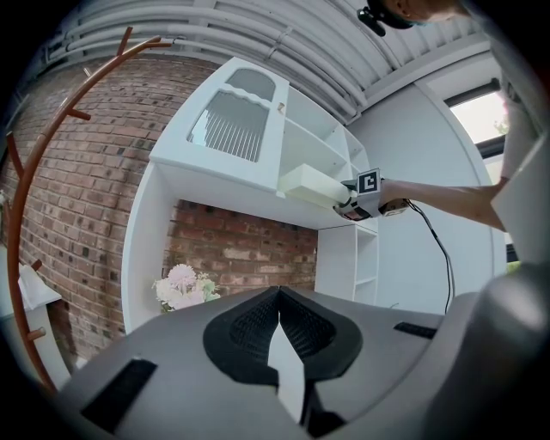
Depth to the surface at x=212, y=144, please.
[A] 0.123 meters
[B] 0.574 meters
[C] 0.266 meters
[C] 0.266 meters
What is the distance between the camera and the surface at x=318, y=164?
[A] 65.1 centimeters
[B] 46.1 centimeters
[A] 65.1 centimeters
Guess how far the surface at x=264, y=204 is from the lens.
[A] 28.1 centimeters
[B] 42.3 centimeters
[B] 42.3 centimeters
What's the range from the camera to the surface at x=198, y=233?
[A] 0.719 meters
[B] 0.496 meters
[B] 0.496 meters
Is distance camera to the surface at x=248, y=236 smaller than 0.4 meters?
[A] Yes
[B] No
[B] No
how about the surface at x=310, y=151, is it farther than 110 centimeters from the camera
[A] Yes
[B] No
[B] No
